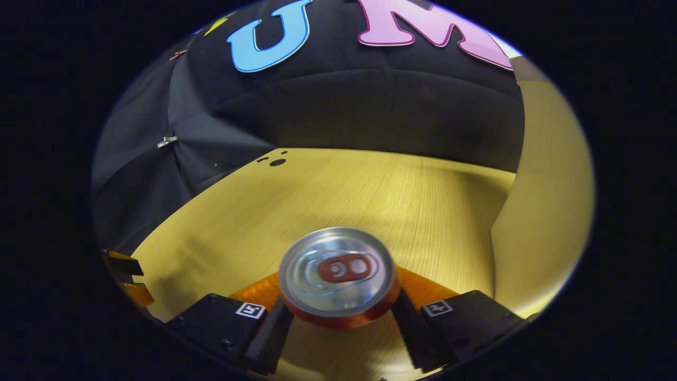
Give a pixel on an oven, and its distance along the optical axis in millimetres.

not in view

Find the orange pop can. Give the pixel, then the depth in millimetres.

(338, 274), 88 mm

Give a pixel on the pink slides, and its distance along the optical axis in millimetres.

no pink slides in this image

